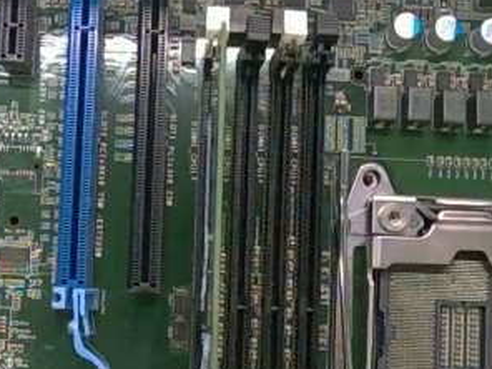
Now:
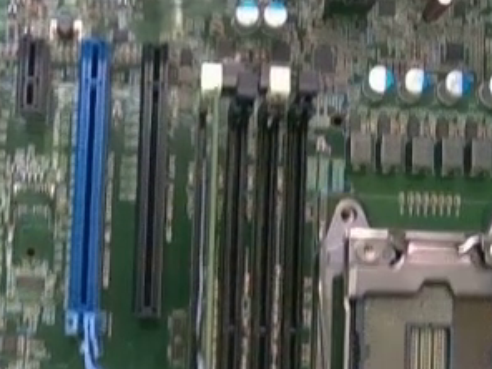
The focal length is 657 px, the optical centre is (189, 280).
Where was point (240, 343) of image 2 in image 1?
[249, 323]
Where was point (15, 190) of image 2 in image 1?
out of view
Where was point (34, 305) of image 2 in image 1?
[17, 279]
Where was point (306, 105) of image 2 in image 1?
[325, 53]
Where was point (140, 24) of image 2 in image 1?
out of view
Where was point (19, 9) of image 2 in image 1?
out of view
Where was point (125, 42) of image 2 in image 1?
out of view
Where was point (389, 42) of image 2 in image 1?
out of view
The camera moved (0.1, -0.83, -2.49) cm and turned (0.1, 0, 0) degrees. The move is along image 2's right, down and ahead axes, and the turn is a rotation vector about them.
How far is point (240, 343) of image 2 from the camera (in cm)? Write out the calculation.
In image 1: (249, 323)
Lens distortion: small
With the camera's turn undone = (249, 323) rotated by (-0.1, 0, 0) degrees = (249, 324)
Shift in y = 324 − 343 = -19 px
Pixels from centre = 324 − 280 = 44 px
Depth = (focal length × move down − pixels from centre × move ahead) / shift = (657 × (-0.83) − 44 × (-2.49)) / (-19) = (-545.31 − (-109.56)) / (-19) = -435.75 / (-19) = 22.9 cm
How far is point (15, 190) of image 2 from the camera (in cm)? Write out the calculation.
In image 1: out of view, so can't triangulate
Estimated depth ≈ 22.4 cm
